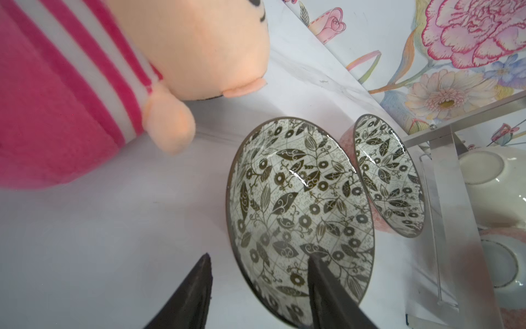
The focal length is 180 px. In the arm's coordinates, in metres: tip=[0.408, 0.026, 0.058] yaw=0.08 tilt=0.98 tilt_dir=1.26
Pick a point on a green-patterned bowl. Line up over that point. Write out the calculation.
Green-patterned bowl: pixel (298, 210)
Going straight down, the gripper lands at: (224, 260)
Offset right in the picture ≈ 0.062 m
Offset up in the picture ≈ 0.035 m
Picture right, in the arm's axes = (cos(yaw), sin(yaw)) = (cos(0.08), sin(0.08)) = (0.997, 0.080)
Picture up, in the arm's axes = (-sin(yaw), cos(yaw)) = (-0.080, 0.997)
Move = offset right × picture right + offset up × picture up = 0.062 × (0.997, 0.080) + 0.035 × (-0.080, 0.997) = (0.059, 0.040) m
Target = tip + move = (0.408, 0.026) + (0.059, 0.040) = (0.467, 0.066) m
Length of the move = √(0.059² + 0.040²) = 0.071 m
Already lined up (within 0.02 m)? 0.071 ≥ 0.02, so no
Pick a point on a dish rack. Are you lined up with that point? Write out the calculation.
Dish rack: pixel (479, 311)
Going straight down, the gripper lands at: (224, 260)
Offset right in the picture ≈ 0.245 m
Offset up in the picture ≈ -0.048 m
Picture right, in the arm's axes = (cos(yaw), sin(yaw)) = (cos(0.08), sin(0.08)) = (0.997, 0.080)
Picture up, in the arm's axes = (-sin(yaw), cos(yaw)) = (-0.080, 0.997)
Move = offset right × picture right + offset up × picture up = 0.245 × (0.997, 0.080) + (-0.048) × (-0.080, 0.997) = (0.248, -0.028) m
Target = tip + move = (0.408, 0.026) + (0.248, -0.028) = (0.656, -0.002) m
Length of the move = √(0.248² + (-0.028)²) = 0.250 m
Lined up (within 0.02 m)? 0.250 ≥ 0.02, so no
